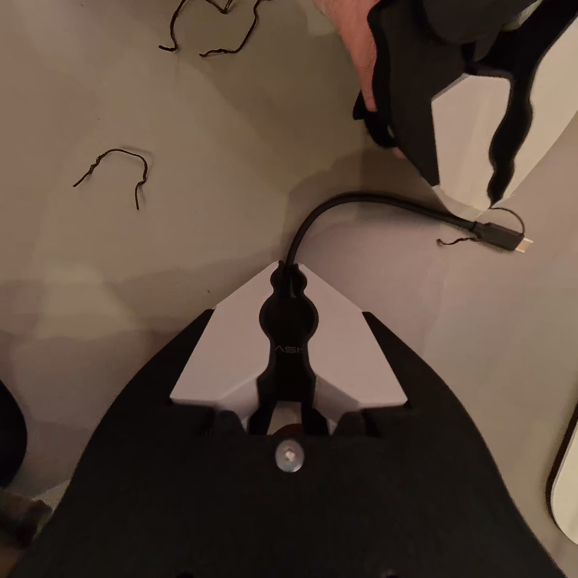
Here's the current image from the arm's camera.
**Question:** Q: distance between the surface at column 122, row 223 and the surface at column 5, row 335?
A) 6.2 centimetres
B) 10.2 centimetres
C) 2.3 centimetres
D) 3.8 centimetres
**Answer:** B

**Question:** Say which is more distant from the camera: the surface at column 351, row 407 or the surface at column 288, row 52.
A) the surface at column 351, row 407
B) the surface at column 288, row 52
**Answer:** B

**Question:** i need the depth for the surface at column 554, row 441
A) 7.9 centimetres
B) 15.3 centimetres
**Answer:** B

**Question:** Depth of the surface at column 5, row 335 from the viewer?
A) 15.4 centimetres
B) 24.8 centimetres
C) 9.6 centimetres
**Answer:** A

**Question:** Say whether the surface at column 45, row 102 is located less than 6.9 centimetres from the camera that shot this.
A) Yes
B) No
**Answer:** B

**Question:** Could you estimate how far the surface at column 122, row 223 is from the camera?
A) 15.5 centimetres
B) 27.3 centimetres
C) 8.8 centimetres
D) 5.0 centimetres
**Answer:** A

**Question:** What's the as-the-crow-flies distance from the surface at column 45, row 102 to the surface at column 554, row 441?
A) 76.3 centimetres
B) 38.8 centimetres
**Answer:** B

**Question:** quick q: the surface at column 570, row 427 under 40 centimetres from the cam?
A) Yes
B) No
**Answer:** A

